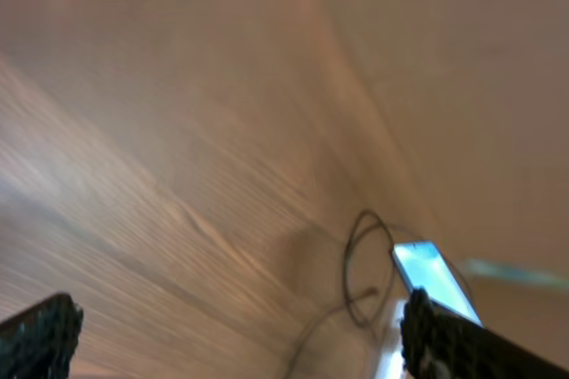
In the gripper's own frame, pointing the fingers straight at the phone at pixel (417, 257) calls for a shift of 188 mm to the right and 155 mm down.
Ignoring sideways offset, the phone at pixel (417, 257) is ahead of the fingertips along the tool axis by 228 mm.
